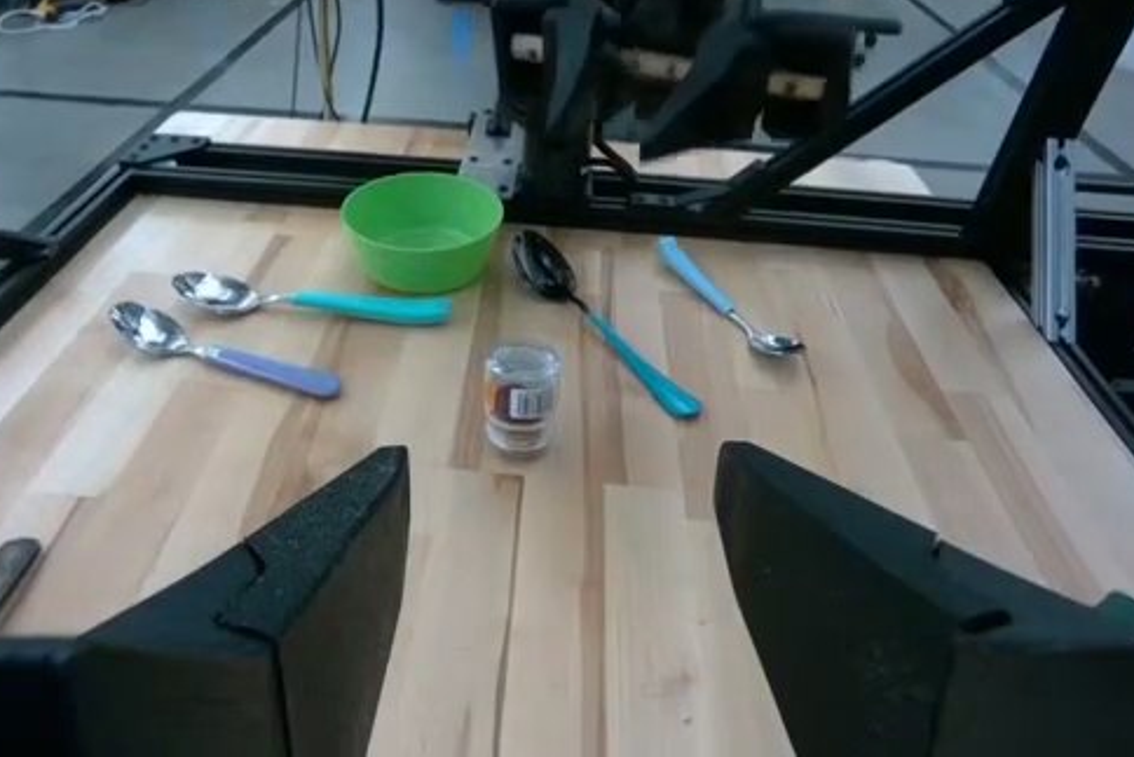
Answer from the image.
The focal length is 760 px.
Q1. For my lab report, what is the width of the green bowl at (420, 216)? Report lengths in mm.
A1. It's about 108 millimetres across.

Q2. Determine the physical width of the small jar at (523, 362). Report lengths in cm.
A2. Best guess: 3.8 centimetres.

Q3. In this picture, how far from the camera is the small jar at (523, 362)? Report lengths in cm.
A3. Roughly 40.9 centimetres from the viewpoint.

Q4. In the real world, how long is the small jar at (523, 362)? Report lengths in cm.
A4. I'd put the small jar at (523, 362) at 6.2 centimetres.

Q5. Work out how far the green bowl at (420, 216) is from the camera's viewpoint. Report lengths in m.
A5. Its depth is about 0.602 metres.

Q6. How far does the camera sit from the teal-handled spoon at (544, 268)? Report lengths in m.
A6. Roughly 0.556 metres.

